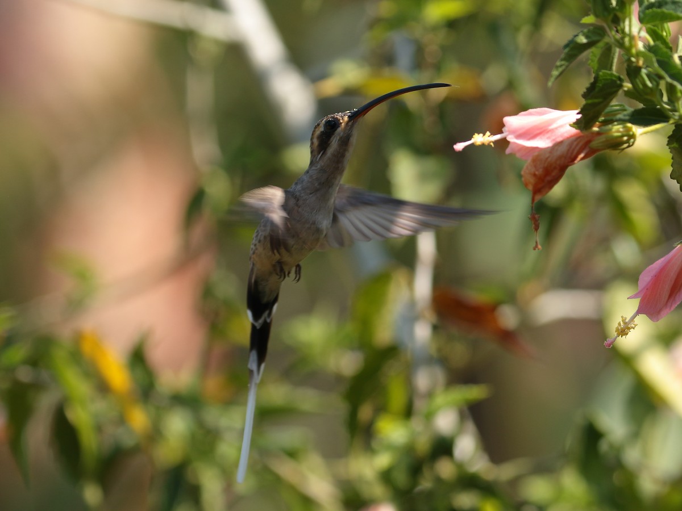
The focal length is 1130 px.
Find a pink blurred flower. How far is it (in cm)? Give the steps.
Location: (552, 146)
Opposite edges: (456, 149), (635, 132)
Size in the image = sqrt((635 - 456)^2 + (149 - 132)^2) = 180 px
Real size: about 6.3 cm
Depth = focal length * real size / size in the image = 1130 * 6.3 / 180 = 39.5 cm
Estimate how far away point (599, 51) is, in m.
0.38
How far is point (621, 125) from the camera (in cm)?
38.5
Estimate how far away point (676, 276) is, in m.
0.39
